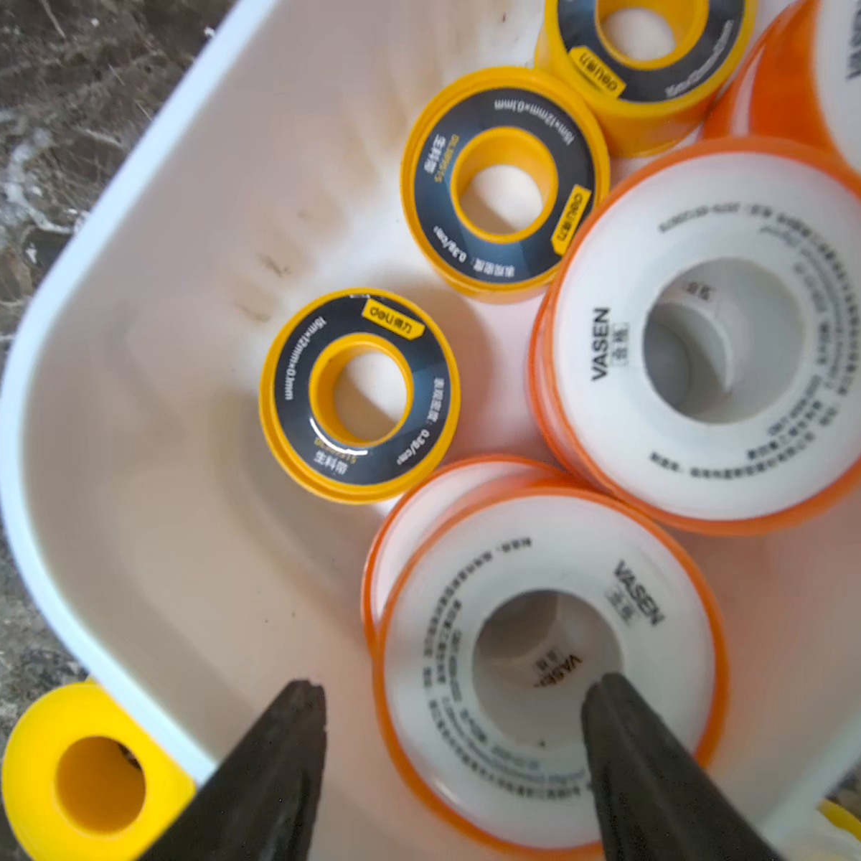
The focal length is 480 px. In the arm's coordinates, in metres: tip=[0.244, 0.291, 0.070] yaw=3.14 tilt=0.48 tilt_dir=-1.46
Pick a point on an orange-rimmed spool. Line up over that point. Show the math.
Orange-rimmed spool: pixel (647, 670)
Going straight down, the gripper lands at: (459, 687)
Error right in the image ≈ 0.039 m
Error up in the image ≈ 0.004 m
Image right, in the arm's axes = (cos(yaw), sin(yaw)) = (cos(3.14), sin(3.14)) = (-1.000, 0.002)
Image up, in the arm's axes = (-sin(yaw), cos(yaw)) = (-0.002, -1.000)
Move = error right · image right + error up · image up = 0.039 · (-1.000, 0.002) + 0.004 · (-0.002, -1.000) = (-0.039, -0.004) m
Target = tip + move = (0.244, 0.291) + (-0.039, -0.004) = (0.205, 0.287) m
Distance to move = √((-0.039)² + (-0.004)²) = 0.039 m
Lined up already (within 0.02 m)? 0.039 ≥ 0.02, so no
